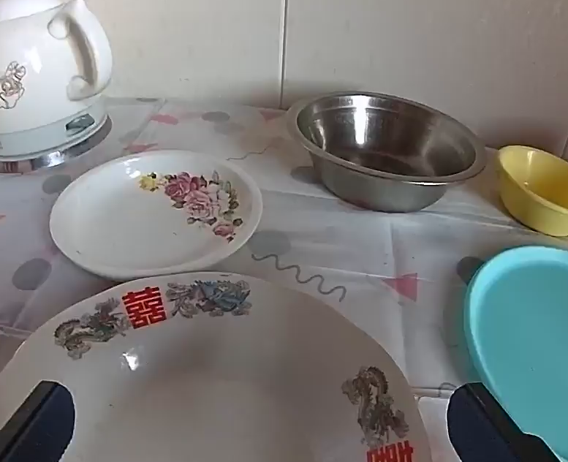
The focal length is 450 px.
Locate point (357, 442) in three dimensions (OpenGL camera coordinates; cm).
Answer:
(3.3, -9.3, -18.1)

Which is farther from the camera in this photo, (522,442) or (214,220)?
(214,220)

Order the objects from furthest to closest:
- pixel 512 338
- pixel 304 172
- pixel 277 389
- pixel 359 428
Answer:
pixel 304 172 > pixel 512 338 > pixel 277 389 > pixel 359 428

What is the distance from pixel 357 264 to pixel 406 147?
0.176 metres

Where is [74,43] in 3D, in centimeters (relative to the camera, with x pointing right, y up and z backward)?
(-19.0, 17.6, -35.6)

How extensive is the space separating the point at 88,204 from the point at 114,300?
0.138m

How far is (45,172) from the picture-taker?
1.247 ft

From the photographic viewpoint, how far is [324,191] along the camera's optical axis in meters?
0.381

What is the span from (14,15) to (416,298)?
415 millimetres

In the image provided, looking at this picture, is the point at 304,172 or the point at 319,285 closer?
the point at 319,285

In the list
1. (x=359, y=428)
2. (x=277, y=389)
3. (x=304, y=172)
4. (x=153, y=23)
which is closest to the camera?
(x=359, y=428)

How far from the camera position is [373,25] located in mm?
456

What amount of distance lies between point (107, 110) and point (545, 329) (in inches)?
19.70

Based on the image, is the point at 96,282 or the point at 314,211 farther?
the point at 314,211

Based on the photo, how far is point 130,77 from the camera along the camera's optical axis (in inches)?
19.76

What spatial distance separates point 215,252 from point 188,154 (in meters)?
0.114

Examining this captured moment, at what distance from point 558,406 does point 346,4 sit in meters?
0.426

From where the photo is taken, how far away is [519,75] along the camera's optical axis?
1.553 ft

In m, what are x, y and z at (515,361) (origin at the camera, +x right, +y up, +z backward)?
(0.145, -0.079, -0.245)

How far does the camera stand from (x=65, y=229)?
0.981ft

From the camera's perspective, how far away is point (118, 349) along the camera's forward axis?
212 millimetres

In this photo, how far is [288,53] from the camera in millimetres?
482

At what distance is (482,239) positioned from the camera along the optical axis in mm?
344
